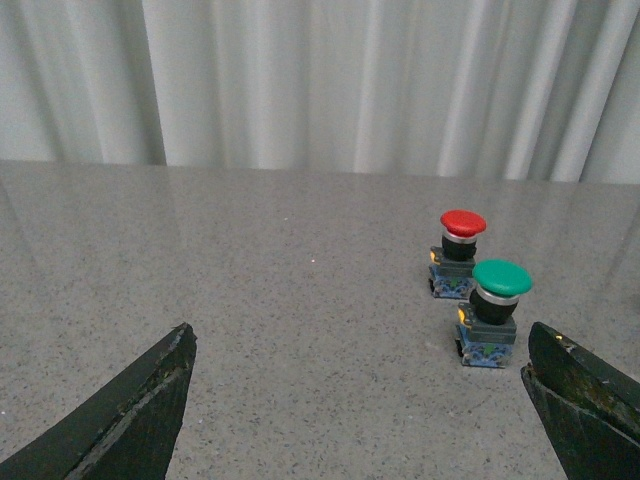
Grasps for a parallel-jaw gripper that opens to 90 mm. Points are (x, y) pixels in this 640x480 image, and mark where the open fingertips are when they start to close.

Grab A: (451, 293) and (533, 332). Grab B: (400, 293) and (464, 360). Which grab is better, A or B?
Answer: A

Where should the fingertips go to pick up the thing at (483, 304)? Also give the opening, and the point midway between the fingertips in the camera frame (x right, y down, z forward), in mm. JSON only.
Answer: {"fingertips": [[449, 302], [534, 309]], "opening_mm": 60, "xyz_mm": [123, 43, 284]}

